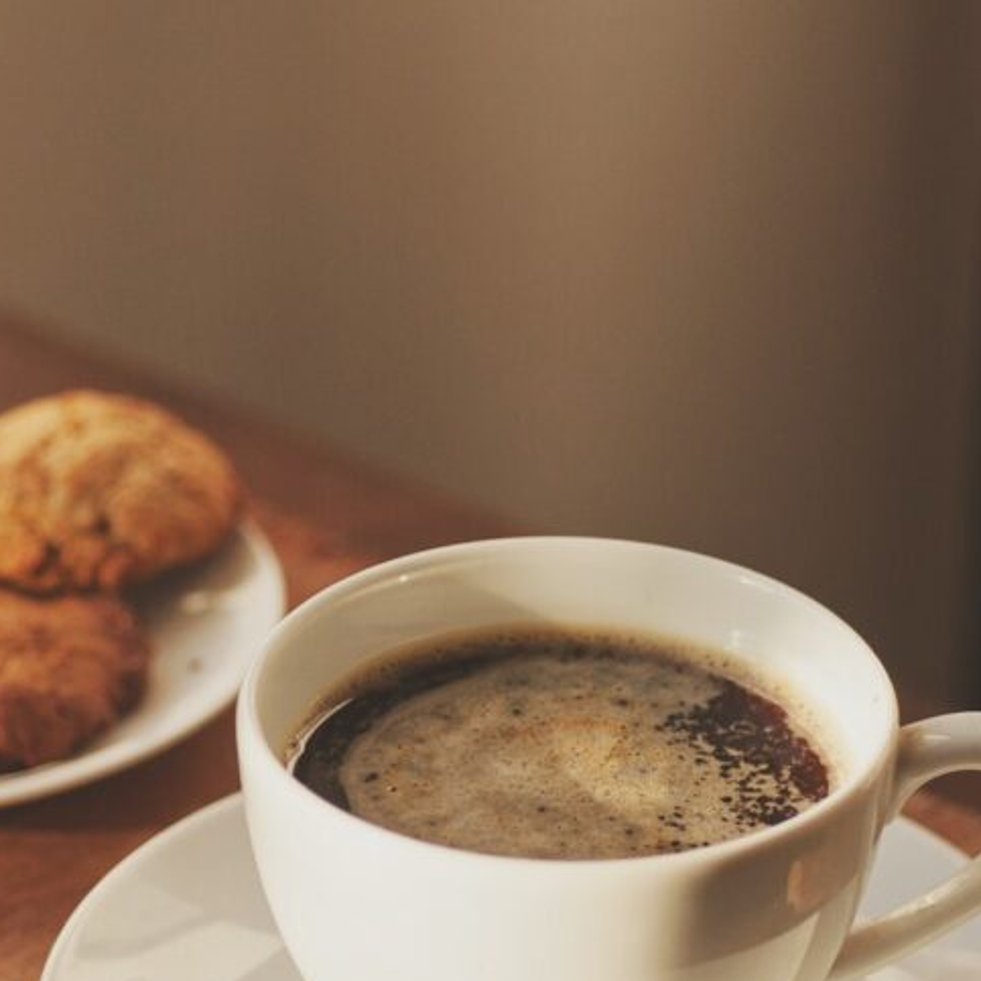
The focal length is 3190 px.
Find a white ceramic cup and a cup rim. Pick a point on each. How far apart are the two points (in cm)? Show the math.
White ceramic cup: at (598, 939), depth ≈ 41.9 cm
Cup rim: at (569, 864), depth ≈ 41.3 cm
Offset in the image plane ≈ 1.1 cm
Depth offset = 41.9 - 41.3 = 0.6 cm
Straight-line distance = sqrt(offset in the image plane^2 + depth offset^2) = sqrt(1.1^2 + 0.6^2) = 1.3 cm
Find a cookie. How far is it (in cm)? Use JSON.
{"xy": [84, 496], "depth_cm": 61.3}
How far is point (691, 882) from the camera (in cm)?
41.7
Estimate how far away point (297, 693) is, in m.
0.47
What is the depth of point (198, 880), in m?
0.50
